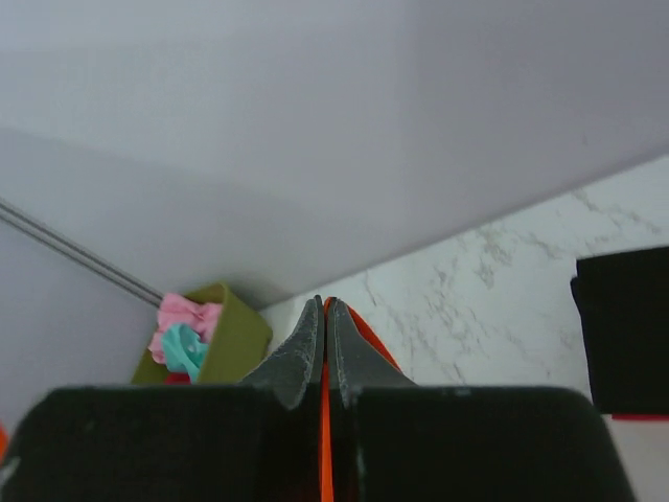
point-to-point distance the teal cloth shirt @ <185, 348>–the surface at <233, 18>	0.665 meters.
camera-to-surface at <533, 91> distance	0.563 meters.
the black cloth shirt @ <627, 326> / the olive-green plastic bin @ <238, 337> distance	0.676 meters.
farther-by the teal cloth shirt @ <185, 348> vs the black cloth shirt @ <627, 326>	0.426 meters.
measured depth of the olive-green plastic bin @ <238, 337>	0.864 meters.
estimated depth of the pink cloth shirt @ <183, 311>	0.976 meters.
